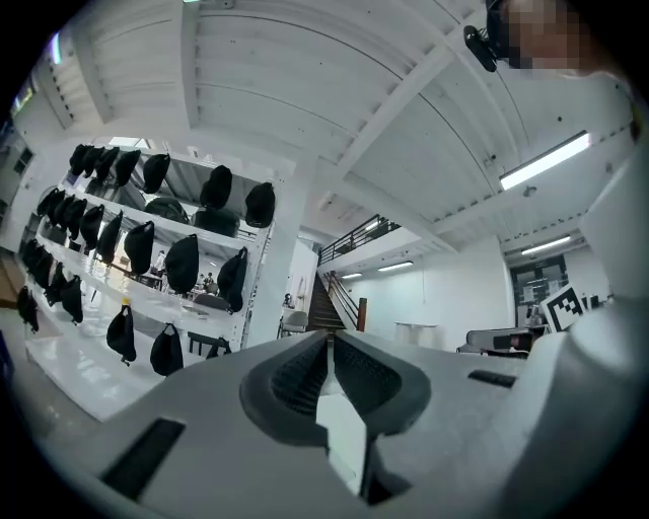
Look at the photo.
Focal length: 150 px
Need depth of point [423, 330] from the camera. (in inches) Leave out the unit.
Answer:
114.5
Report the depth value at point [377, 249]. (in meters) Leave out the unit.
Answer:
3.741
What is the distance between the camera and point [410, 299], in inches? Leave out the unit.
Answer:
145.2
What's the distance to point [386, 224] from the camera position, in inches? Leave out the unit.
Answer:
151.9
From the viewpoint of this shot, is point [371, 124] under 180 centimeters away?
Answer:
Yes
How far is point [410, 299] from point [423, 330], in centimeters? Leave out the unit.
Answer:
94.7
